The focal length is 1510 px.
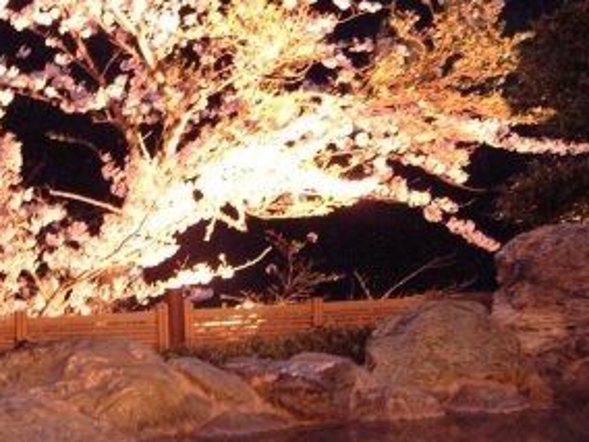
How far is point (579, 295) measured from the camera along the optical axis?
17.8m

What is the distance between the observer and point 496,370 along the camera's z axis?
666 inches

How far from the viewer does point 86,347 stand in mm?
14569

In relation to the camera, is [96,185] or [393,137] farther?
[96,185]

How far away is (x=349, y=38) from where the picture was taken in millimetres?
35631

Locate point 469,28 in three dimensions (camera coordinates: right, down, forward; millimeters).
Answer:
(2330, -2575, 20335)

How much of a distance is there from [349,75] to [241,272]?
10956 millimetres

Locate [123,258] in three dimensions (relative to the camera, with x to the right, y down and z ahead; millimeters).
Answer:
(-2045, 450, 18024)

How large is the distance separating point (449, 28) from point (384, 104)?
1674 millimetres

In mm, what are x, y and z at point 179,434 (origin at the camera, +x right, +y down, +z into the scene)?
(-1072, 1986, 14117)

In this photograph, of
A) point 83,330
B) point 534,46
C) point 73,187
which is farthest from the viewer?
point 73,187

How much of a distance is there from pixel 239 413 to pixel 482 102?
6.70 metres

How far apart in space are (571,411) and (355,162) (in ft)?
13.8

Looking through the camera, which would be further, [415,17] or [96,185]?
[96,185]

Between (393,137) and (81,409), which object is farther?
(393,137)

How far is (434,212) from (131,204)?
403 centimetres

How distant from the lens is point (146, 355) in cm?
1473

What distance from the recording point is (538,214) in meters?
19.9

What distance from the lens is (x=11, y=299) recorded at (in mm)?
18143

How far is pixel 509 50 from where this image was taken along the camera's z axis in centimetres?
2027

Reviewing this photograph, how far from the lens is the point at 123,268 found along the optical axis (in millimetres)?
18404

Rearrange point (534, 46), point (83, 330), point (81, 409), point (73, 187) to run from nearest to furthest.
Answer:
point (81, 409)
point (83, 330)
point (534, 46)
point (73, 187)

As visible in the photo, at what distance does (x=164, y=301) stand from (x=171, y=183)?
1.61 m
